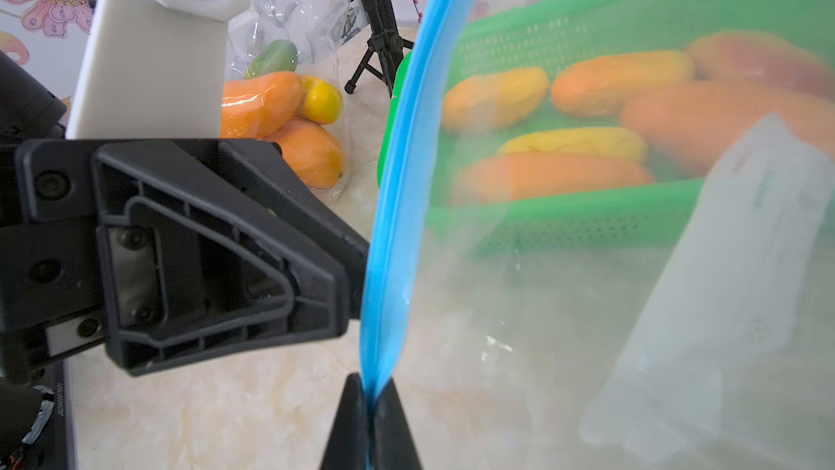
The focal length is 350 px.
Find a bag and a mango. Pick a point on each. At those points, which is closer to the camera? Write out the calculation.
Bag: pixel (283, 100), depth ≈ 37.6 cm
Mango: pixel (597, 85), depth ≈ 32.3 cm
Depths: 32.3 < 37.6
Closer: mango
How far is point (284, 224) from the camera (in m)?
0.085
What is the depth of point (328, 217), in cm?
10.2
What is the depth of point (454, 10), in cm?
6.9
